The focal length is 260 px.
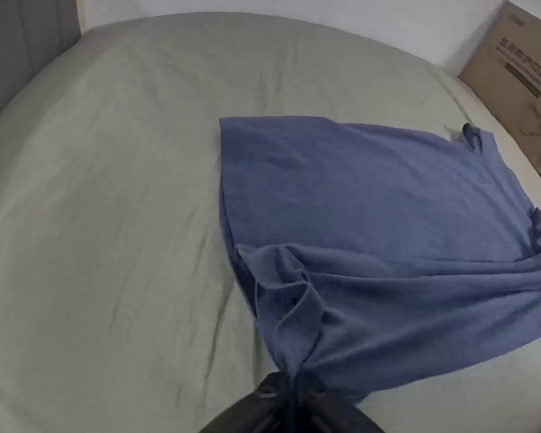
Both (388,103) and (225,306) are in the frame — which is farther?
(388,103)

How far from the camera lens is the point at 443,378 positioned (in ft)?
0.52

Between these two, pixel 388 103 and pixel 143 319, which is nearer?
pixel 143 319

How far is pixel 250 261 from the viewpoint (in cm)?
19.8

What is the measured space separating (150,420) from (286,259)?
156 mm

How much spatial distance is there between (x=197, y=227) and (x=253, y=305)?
0.08 m

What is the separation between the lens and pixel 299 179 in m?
0.26

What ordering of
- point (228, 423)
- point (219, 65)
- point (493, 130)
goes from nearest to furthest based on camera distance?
point (228, 423) < point (219, 65) < point (493, 130)

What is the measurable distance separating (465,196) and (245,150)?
31.1 centimetres

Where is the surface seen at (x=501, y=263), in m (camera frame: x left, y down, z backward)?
(-0.300, 0.047, -0.244)

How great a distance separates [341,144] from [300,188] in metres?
0.10

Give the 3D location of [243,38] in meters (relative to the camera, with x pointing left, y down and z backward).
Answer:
(0.068, -0.416, -0.520)

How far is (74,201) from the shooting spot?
0.712 feet

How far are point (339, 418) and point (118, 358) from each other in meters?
0.16

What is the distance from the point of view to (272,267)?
0.20 m

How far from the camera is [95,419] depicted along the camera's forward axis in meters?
0.12

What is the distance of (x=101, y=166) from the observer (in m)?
0.25

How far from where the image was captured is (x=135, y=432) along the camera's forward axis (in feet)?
0.39

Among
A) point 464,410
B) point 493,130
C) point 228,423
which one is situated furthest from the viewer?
point 493,130

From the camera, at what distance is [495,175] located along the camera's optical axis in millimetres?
359

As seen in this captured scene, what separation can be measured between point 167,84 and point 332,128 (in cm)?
25.8

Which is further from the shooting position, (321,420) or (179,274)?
(179,274)

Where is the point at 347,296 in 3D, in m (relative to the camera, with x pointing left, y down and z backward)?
(-0.059, 0.060, -0.185)
